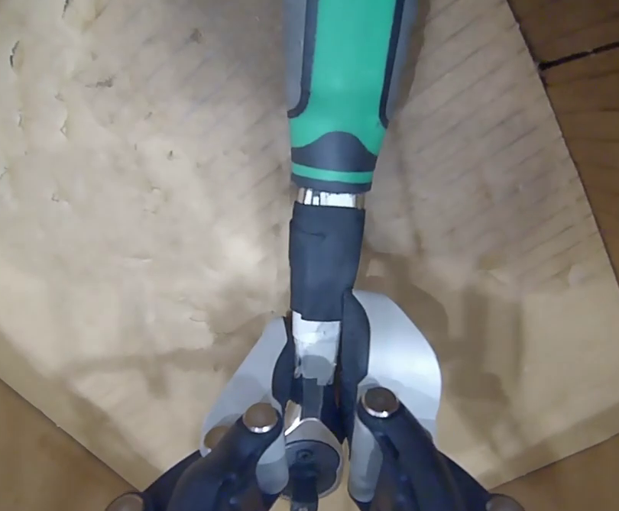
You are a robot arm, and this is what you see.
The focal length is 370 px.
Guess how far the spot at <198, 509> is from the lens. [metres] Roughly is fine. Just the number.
0.06

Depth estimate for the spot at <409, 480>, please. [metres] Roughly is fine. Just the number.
0.07

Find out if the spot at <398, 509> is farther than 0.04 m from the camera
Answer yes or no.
Yes.

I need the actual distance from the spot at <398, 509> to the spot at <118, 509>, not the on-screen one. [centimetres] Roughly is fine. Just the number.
5

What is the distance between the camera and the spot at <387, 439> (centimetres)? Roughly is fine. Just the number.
8

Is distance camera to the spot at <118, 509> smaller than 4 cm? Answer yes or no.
No.

